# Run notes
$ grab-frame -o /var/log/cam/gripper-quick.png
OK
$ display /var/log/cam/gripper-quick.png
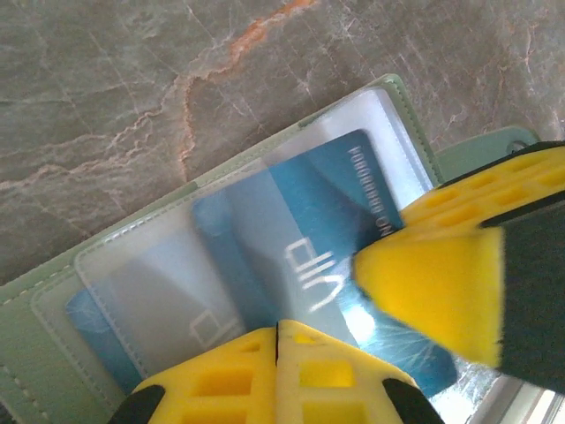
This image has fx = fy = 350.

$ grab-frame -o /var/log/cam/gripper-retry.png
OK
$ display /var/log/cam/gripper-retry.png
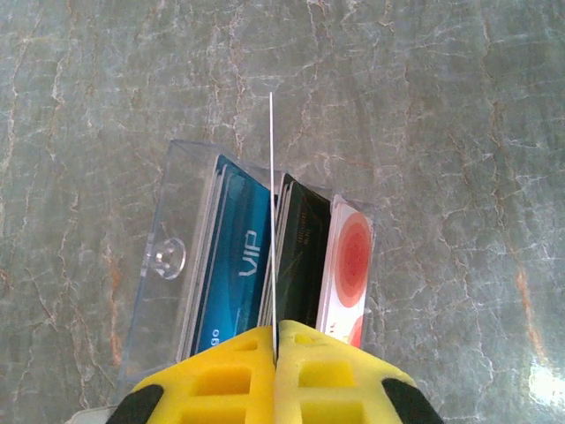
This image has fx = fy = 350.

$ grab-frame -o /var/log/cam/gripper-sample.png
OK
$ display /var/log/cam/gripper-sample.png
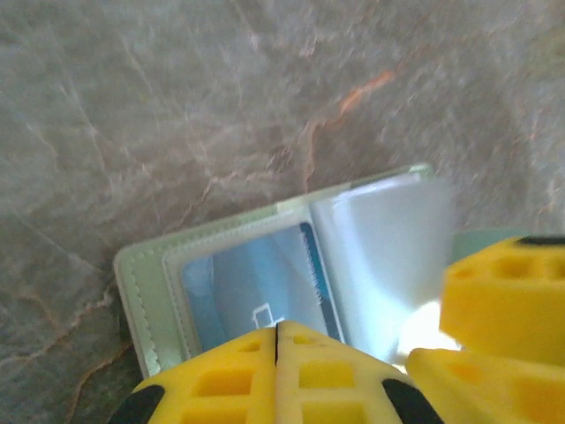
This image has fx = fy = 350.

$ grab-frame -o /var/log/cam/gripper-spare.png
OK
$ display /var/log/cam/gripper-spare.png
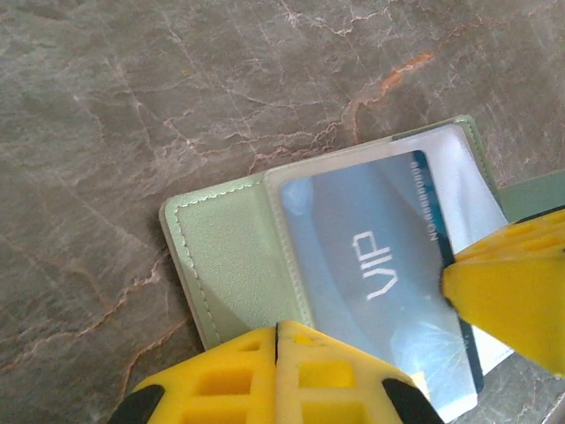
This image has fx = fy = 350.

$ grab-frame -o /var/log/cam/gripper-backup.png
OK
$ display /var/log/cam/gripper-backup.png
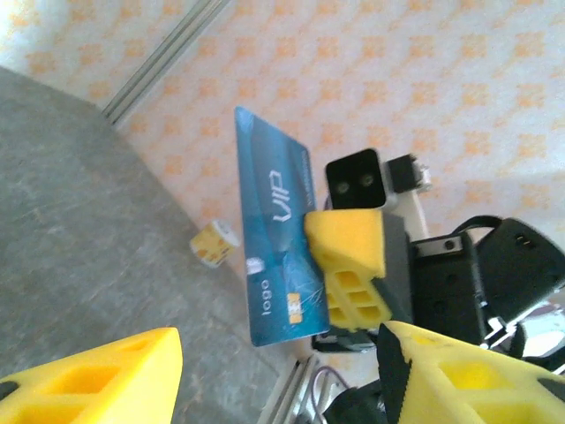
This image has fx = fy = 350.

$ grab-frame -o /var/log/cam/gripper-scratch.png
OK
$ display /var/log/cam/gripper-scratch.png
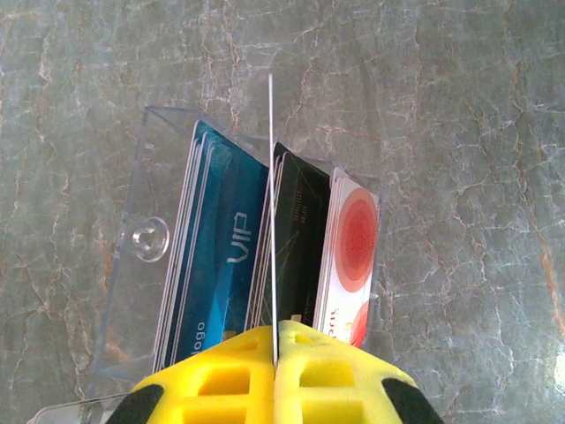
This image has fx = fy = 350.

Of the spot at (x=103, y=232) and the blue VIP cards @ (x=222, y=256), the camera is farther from the spot at (x=103, y=232).
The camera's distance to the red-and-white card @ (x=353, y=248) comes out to 17.3 cm.
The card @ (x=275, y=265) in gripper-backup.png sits 12.9 cm from the camera.
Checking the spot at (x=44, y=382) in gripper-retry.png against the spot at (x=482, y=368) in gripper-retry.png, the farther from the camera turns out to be the spot at (x=44, y=382) in gripper-retry.png.
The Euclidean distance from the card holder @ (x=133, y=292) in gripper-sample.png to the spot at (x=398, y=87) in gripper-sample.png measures 17.1 cm.
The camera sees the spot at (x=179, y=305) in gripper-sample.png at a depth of 10.4 cm.
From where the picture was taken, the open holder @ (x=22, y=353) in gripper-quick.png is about 7.3 cm away.
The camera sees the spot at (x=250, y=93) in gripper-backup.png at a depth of 77.7 cm.
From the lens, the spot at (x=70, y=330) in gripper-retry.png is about 24.2 cm away.
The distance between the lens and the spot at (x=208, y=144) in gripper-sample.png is 11.9 cm.
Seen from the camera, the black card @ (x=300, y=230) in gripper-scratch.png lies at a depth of 15.7 cm.
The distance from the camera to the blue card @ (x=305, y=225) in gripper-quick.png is 9.9 cm.
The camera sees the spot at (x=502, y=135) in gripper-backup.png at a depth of 65.1 cm.
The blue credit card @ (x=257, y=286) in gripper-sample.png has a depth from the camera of 12.0 cm.
